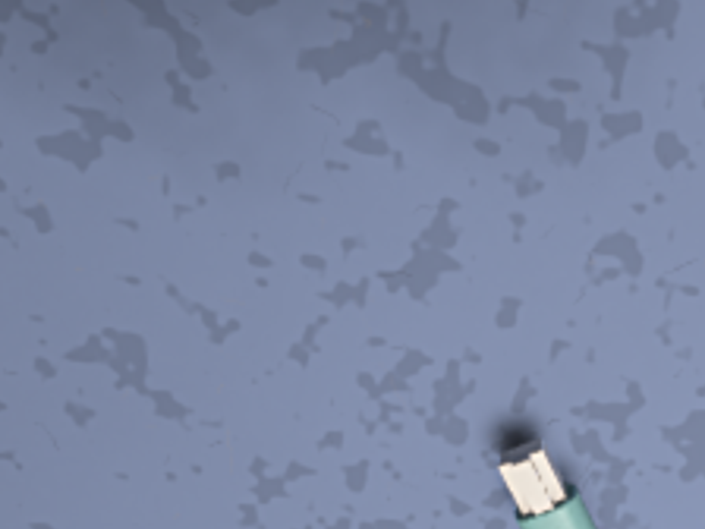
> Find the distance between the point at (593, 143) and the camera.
Roughly 194 mm.
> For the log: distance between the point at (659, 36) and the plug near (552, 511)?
About 112 mm, straight-line.
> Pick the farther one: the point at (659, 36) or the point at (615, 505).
It's the point at (615, 505).
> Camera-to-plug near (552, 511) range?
It's roughly 209 mm from the lens.
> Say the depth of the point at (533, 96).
Depth: 194 mm.
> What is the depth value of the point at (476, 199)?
The depth is 203 mm.
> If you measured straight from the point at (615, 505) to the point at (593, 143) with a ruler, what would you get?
Straight line: 93 mm.
